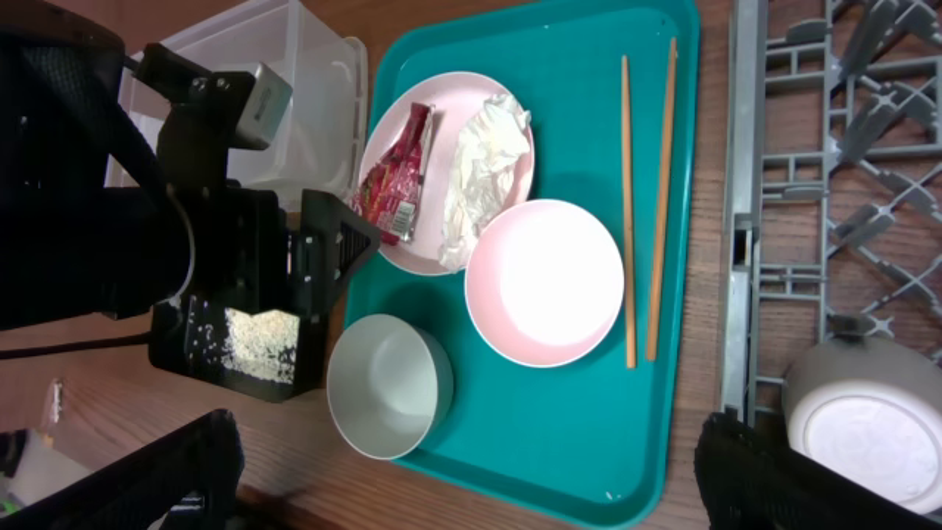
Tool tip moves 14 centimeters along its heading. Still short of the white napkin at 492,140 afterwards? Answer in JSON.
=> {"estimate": true}
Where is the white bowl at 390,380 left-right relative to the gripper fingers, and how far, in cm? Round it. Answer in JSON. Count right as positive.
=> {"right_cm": -7}
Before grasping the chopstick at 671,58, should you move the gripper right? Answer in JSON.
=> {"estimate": true}
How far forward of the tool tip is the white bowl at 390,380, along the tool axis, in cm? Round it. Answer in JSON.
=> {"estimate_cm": 29}
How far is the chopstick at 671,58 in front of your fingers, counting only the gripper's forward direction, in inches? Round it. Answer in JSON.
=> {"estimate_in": 12}
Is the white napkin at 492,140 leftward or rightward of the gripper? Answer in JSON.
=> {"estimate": "right"}
